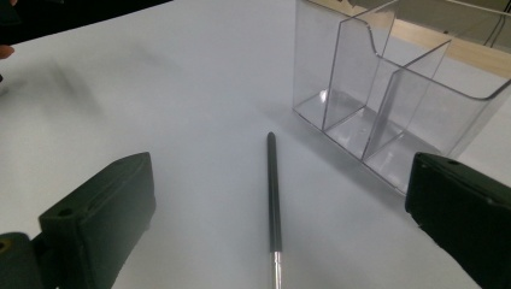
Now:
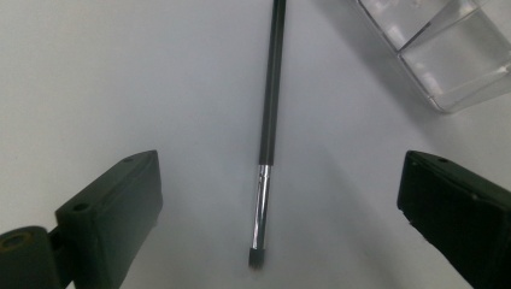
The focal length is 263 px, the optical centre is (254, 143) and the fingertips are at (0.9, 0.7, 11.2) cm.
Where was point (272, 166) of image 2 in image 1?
[282, 253]
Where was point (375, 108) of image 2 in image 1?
[355, 201]
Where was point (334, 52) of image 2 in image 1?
[316, 166]
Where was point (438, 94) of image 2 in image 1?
[399, 185]
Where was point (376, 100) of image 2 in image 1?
[355, 195]
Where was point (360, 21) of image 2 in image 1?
[330, 146]
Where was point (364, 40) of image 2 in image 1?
[336, 157]
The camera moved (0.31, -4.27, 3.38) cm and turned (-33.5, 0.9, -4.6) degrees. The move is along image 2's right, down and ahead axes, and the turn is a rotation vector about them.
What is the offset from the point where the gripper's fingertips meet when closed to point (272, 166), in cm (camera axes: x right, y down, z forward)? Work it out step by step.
Match in image 1: (282, 253)
Lens distortion: small
Corrected for the turn = (282, 253) rotated by (33.5, -0.9, 4.6) degrees = (274, 95)
Disparity in y = 95 - 166 = -71 px
Pixels from centre = 95 - 143 = -48 px
Depth = (focal length * move down - pixels from centre * move ahead) / disparity = (263 * (-4.27) - (-48) * 3.38) / (-71) = (-1123.01 - (-162.24)) / (-71) = -960.77 / (-71) = 13.5 cm
Right of the camera = (x - centre x) * depth / focal length = (272 - 254) * 13.5 / 263 = 0.9 cm
Down from the camera = (y - centre y) * depth / focal length = (166 - 143) * 13.5 / 263 = 1.2 cm
Offset = (right, down, depth) - fingertips = (0.9, 1.2, 13.5) - (0.9, 0.7, 11.2) = (0.0, 0.5, 2.3) cm
Would the fingertips close on that exact spot? no
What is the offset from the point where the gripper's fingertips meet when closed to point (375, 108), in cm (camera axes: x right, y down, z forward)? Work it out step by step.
Match in image 1: (355, 201)
Lens distortion: small
Corrected for the turn = (355, 201) rotated by (33.5, -0.9, 4.6) degrees = (355, 50)
Disparity in y = 50 - 108 = -58 px
Pixels from centre = 50 - 143 = -93 px
Depth = (focal length * move down - pixels from centre * move ahead) / disparity = (263 * (-4.27) - (-93) * 3.38) / (-58) = (-1123.01 - (-314.34)) / (-58) = -808.67 / (-58) = 13.9 cm
Right of the camera = (x - centre x) * depth / focal length = (375 - 254) * 13.9 / 263 = 6.4 cm
Down from the camera = (y - centre y) * depth / focal length = (108 - 143) * 13.9 / 263 = -1.8 cm
Offset = (right, down, depth) - fingertips = (6.4, -1.8, 13.9) - (0.9, 0.7, 11.2) = (5.5, -2.5, 2.7) cm
Would the fingertips close on that exact spot? no
